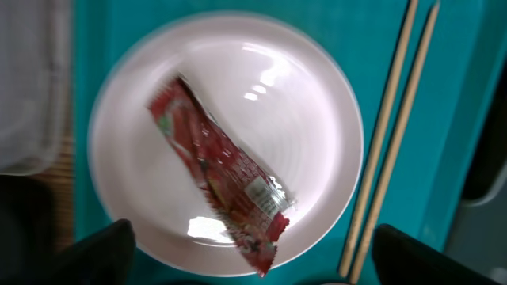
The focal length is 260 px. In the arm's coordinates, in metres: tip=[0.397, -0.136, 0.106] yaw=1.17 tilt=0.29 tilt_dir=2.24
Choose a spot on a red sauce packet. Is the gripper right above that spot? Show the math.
Red sauce packet: at (243, 192)
Going straight down, the gripper lands at: (234, 163)
Gap right in the image ≈ 0.007 m
Gap up in the image ≈ -0.021 m
Image right, in the arm's axes = (cos(yaw), sin(yaw)) = (cos(1.17), sin(1.17)) = (0.390, 0.921)
Image up, in the arm's axes = (-sin(yaw), cos(yaw)) = (-0.921, 0.390)
Move = gap right × image right + gap up × image up = 0.007 × (0.390, 0.921) + (-0.021) × (-0.921, 0.390) = (0.022, -0.002) m
New position = tip + move = (0.397, -0.136) + (0.022, -0.002) = (0.419, -0.138) m
Distance to move = √(0.022² + (-0.002)²) = 0.022 m
Lined up (within 0.02 m)? 0.022 ≥ 0.02, so no
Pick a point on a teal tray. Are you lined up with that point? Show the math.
Teal tray: at (354, 27)
Going straight down, the gripper lands at: (234, 163)
Gap right in the image ≈ 0.091 m
Gap up in the image ≈ 0.100 m
Image right, in the arm's axes = (cos(yaw), sin(yaw)) = (cos(1.17), sin(1.17)) = (0.390, 0.921)
Image up, in the arm's axes = (-sin(yaw), cos(yaw)) = (-0.921, 0.390)
Move = gap right × image right + gap up × image up = 0.091 × (0.390, 0.921) + 0.100 × (-0.921, 0.390) = (-0.057, 0.123) m
New position = tip + move = (0.397, -0.136) + (-0.057, 0.123) = (0.340, -0.013) m
Distance to move = √((-0.057)² + 0.123²) = 0.136 m
Lined up (within 0.02 m)? 0.136 ≥ 0.02, so no
